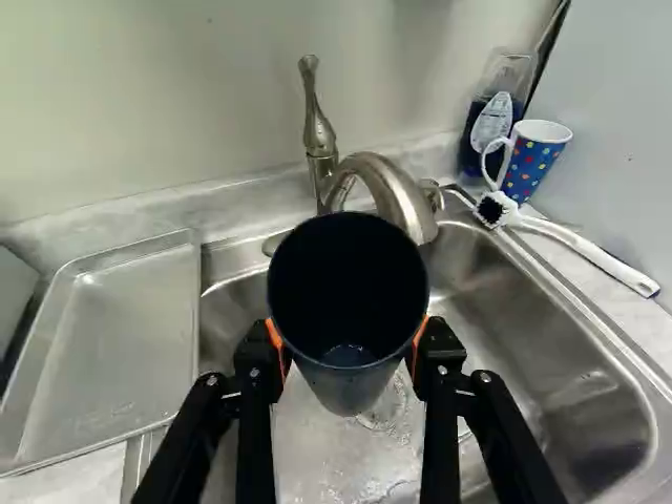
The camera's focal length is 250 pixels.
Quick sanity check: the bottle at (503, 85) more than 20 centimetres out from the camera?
yes
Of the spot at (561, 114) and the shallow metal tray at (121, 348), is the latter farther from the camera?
no
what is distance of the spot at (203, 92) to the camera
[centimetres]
approximately 35 centimetres
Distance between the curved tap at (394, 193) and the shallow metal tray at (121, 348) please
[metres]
approximately 0.41 metres
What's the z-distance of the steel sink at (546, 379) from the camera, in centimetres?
approximately 41 centimetres
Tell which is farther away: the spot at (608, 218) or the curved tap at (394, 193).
the spot at (608, 218)
